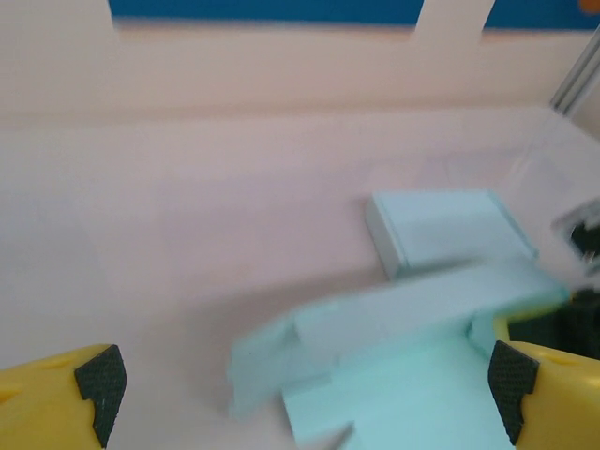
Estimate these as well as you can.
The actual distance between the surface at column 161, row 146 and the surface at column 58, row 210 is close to 15 cm.
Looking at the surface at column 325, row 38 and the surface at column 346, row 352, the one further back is the surface at column 325, row 38.
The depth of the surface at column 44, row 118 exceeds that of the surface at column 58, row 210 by 10 cm.
